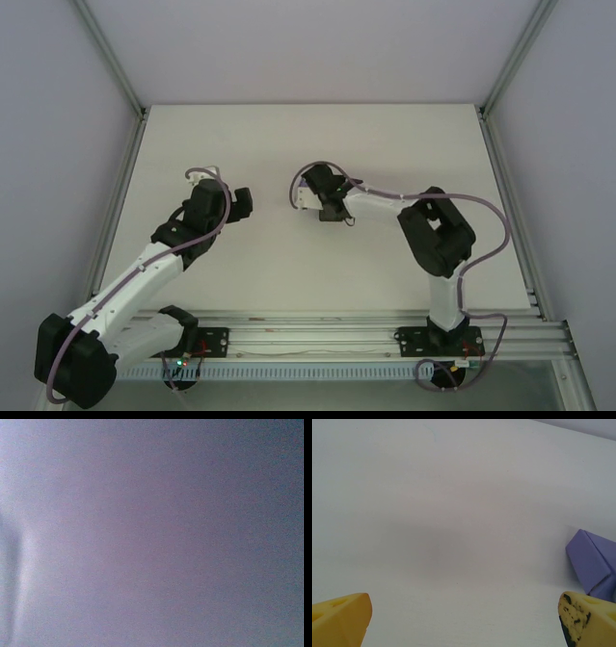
After a 0.07 m push forward along its pointing axis, is the end effector still shy of the purple paper box at 593,565? Answer: yes
lateral delta fingertips to the purple paper box at 593,565
Roughly is fine. Tell me briefly. Answer: Maybe 0.16 m right.
